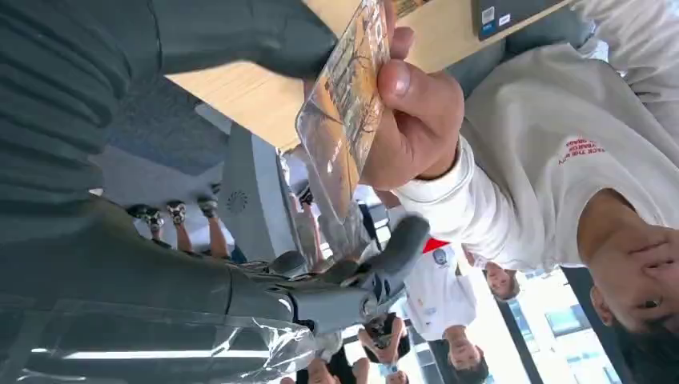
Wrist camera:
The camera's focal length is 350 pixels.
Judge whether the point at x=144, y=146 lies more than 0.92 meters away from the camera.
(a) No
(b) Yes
b
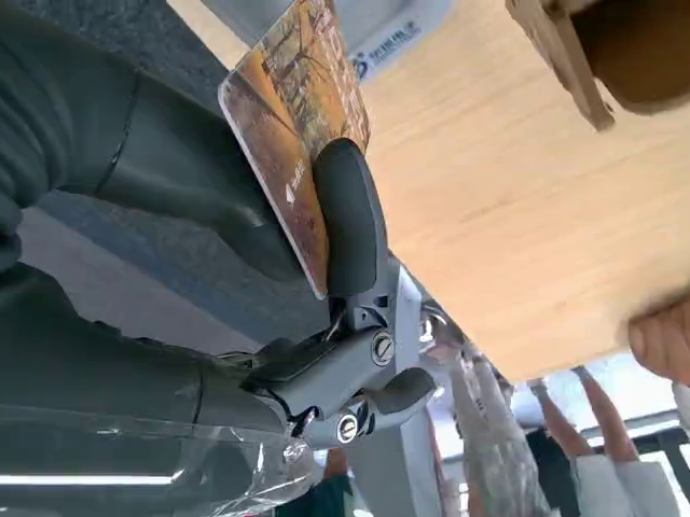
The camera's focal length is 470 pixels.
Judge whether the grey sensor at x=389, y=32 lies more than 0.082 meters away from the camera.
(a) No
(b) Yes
b
